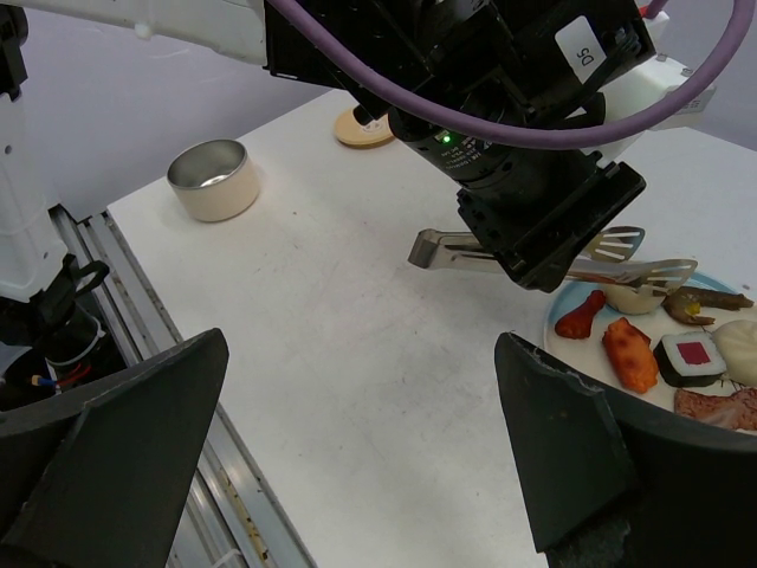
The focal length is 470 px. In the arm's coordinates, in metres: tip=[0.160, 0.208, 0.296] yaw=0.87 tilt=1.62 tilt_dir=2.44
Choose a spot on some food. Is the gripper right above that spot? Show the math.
Food: pixel (627, 343)
Where the gripper would land: (426, 553)
Gap right in the picture ≈ 0.193 m
Gap up in the picture ≈ 0.155 m
Picture right, in the arm's axes = (cos(yaw), sin(yaw)) = (cos(0.87), sin(0.87)) = (0.645, 0.764)
Picture up, in the arm's axes = (-sin(yaw), cos(yaw)) = (-0.764, 0.645)
Move = gap right × picture right + gap up × picture up = 0.193 × (0.645, 0.764) + 0.155 × (-0.764, 0.645) = (0.006, 0.247) m
New position = tip + move = (0.160, 0.208) + (0.006, 0.247) = (0.166, 0.455) m
Length of the move = √(0.006² + 0.247²) = 0.247 m
Lined up (within 0.02 m)? 0.247 ≥ 0.02, so no
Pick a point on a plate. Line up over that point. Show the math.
Plate: pixel (584, 355)
Where the gripper would land: (426, 553)
Gap right in the picture ≈ 0.162 m
Gap up in the picture ≈ 0.163 m
Picture right, in the arm's axes = (cos(yaw), sin(yaw)) = (cos(0.87), sin(0.87)) = (0.645, 0.764)
Picture up, in the arm's axes = (-sin(yaw), cos(yaw)) = (-0.764, 0.645)
Move = gap right × picture right + gap up × picture up = 0.162 × (0.645, 0.764) + 0.163 × (-0.764, 0.645) = (-0.020, 0.229) m
New position = tip + move = (0.160, 0.208) + (-0.020, 0.229) = (0.140, 0.437) m
Length of the move = √((-0.020)² + 0.229²) = 0.230 m
Lined up before moving (within 0.02 m)? 0.230 ≥ 0.02, so no
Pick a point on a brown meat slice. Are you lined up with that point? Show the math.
Brown meat slice: pixel (735, 411)
Where the gripper would land: (426, 553)
Gap right in the picture ≈ 0.258 m
Gap up in the picture ≈ 0.091 m
Picture right, in the arm's axes = (cos(yaw), sin(yaw)) = (cos(0.87), sin(0.87)) = (0.645, 0.764)
Picture up, in the arm's axes = (-sin(yaw), cos(yaw)) = (-0.764, 0.645)
Move = gap right × picture right + gap up × picture up = 0.258 × (0.645, 0.764) + 0.091 × (-0.764, 0.645) = (0.097, 0.256) m
New position = tip + move = (0.160, 0.208) + (0.097, 0.256) = (0.257, 0.464) m
Length of the move = √(0.097² + 0.256²) = 0.274 m
Lined up (within 0.02 m)? 0.274 ≥ 0.02, so no
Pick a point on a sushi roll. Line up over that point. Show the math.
Sushi roll: pixel (690, 361)
Where the gripper would land: (426, 553)
Gap right in the picture ≈ 0.235 m
Gap up in the picture ≈ 0.130 m
Picture right, in the arm's axes = (cos(yaw), sin(yaw)) = (cos(0.87), sin(0.87)) = (0.645, 0.764)
Picture up, in the arm's axes = (-sin(yaw), cos(yaw)) = (-0.764, 0.645)
Move = gap right × picture right + gap up × picture up = 0.235 × (0.645, 0.764) + 0.130 × (-0.764, 0.645) = (0.052, 0.263) m
New position = tip + move = (0.160, 0.208) + (0.052, 0.263) = (0.212, 0.471) m
Length of the move = √(0.052² + 0.263²) = 0.268 m
Lined up before moving (within 0.02 m)? 0.268 ≥ 0.02, so no
